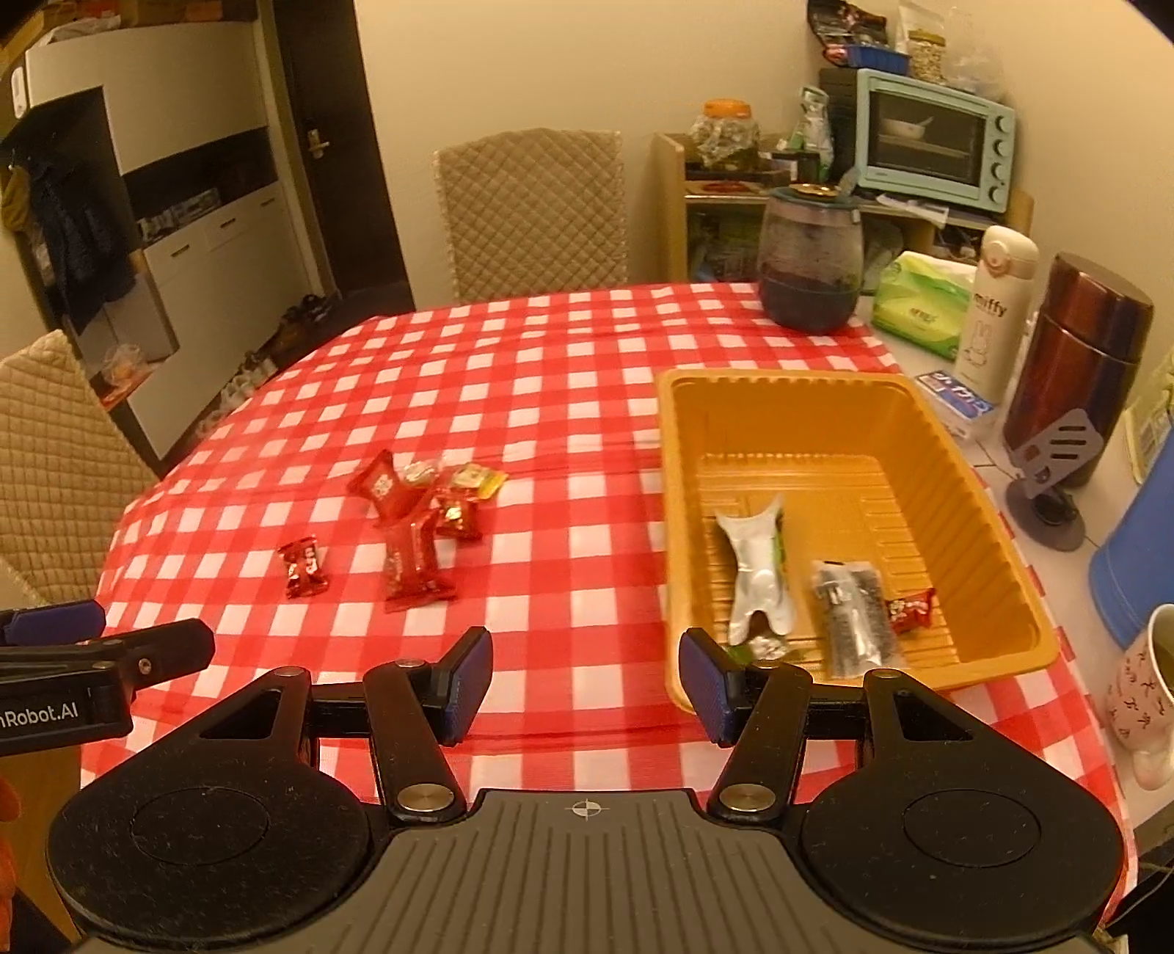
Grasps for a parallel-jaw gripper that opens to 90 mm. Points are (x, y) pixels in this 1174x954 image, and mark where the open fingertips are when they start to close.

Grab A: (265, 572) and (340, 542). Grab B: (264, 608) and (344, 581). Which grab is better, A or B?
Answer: A

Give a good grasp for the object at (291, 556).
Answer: [[277, 580], [333, 554]]

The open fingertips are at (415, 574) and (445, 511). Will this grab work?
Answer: No

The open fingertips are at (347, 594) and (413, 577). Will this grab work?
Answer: No

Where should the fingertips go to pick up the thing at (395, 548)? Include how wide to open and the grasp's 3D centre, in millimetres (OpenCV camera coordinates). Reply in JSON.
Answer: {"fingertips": [[369, 574], [467, 550]], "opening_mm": 72, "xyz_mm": [-115, 38, 363]}

